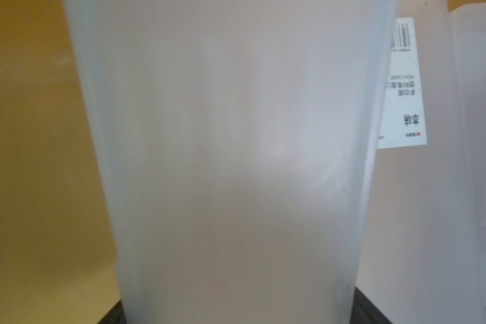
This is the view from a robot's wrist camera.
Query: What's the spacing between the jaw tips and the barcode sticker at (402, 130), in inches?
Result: ~3.6 inches.
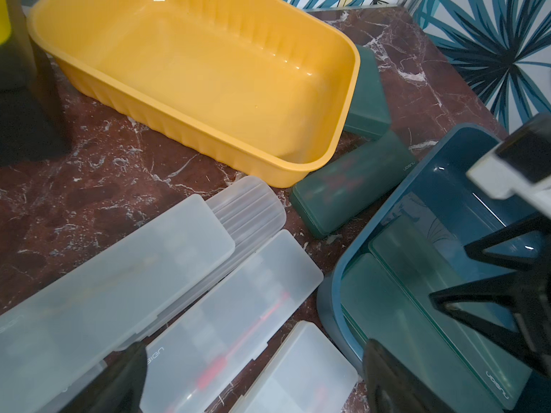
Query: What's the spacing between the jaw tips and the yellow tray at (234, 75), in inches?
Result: ~14.5 inches.
